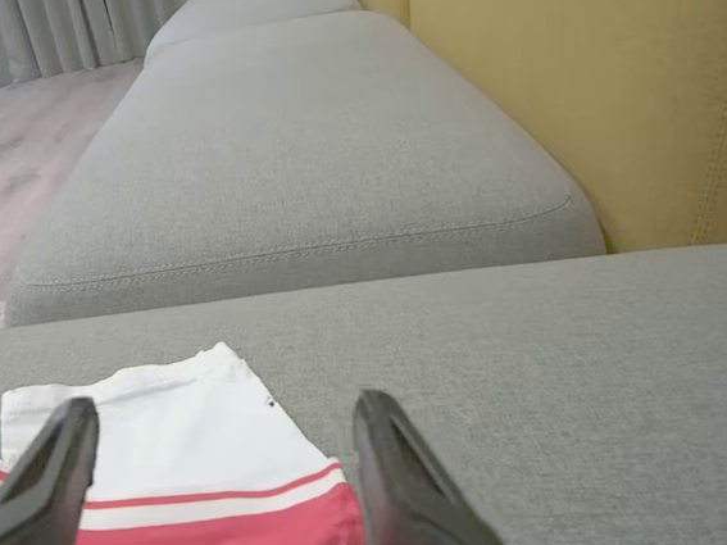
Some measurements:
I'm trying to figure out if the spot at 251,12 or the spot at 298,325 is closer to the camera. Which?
spot at 298,325

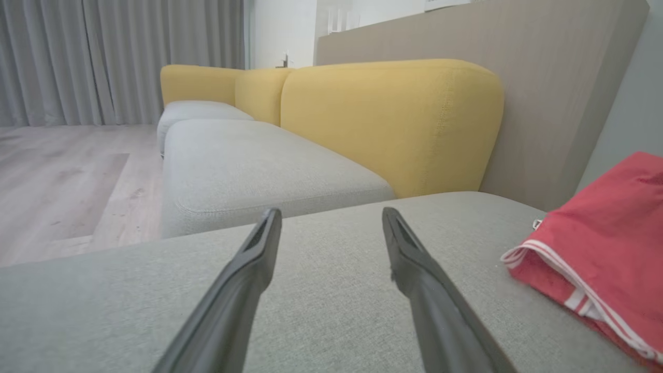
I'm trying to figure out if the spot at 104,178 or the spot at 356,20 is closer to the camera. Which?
spot at 104,178

